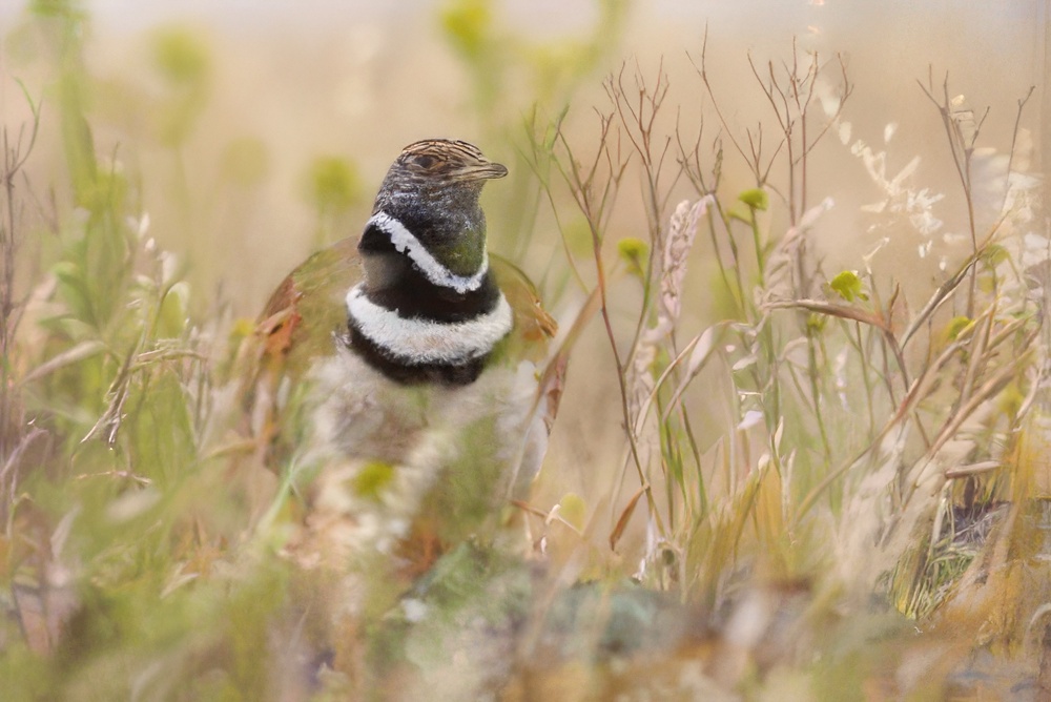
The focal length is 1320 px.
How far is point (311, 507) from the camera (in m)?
0.750
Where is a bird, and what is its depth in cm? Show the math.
Pixel: (407, 375)
Endpoints: (359, 605), (445, 139)
Apparent span = sqrt((445 - 359)^2 + (605 - 139)^2) = 474 px
Physical span: about 27.0 cm
Depth = focal length * physical span / apparent span = 1320 * 27.0 / 474 = 75.2 cm
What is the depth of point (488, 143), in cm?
75.4
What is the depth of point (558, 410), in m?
0.764
